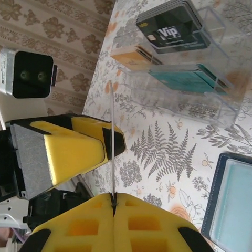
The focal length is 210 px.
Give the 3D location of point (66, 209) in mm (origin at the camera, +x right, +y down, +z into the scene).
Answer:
(-137, 192, 462)

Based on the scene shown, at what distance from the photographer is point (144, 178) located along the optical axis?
367 millimetres

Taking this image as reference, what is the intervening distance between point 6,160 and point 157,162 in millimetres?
244

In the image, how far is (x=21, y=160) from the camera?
5.93 inches

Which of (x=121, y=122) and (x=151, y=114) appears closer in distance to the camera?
(x=151, y=114)

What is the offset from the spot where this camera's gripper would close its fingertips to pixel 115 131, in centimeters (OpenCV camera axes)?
(-0.3, -3.1, 7.5)

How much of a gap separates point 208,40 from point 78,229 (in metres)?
0.217

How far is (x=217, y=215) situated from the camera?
24.0 cm

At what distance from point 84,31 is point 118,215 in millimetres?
736

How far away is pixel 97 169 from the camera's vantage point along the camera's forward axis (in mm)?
524

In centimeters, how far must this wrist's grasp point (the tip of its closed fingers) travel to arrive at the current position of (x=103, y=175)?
40.9

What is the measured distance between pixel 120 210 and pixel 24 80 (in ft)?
0.485

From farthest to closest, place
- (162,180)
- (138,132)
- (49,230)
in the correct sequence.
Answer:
(138,132)
(162,180)
(49,230)

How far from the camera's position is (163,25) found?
9.27 inches

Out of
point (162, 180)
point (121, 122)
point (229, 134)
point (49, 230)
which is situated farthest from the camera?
point (121, 122)

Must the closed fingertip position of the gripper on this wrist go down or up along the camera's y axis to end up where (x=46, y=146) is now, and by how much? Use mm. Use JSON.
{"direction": "up", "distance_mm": 22}

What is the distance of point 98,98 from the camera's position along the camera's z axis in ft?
2.002

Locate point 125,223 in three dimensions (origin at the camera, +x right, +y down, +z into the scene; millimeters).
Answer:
(0, 31, 66)

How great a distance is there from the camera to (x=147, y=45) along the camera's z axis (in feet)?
0.937

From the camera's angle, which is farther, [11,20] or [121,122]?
[11,20]

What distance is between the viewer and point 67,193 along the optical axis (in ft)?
1.631

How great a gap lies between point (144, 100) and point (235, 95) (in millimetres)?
182

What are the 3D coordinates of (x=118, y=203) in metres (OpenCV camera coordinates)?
(-0.003, 0.030, 0.080)

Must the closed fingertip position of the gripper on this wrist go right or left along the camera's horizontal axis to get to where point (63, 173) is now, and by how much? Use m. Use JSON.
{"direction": "left", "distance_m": 0.036}

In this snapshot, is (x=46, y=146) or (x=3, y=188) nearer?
(x=46, y=146)

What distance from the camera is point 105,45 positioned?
652 millimetres

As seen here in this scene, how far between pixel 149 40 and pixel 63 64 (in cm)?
49.1
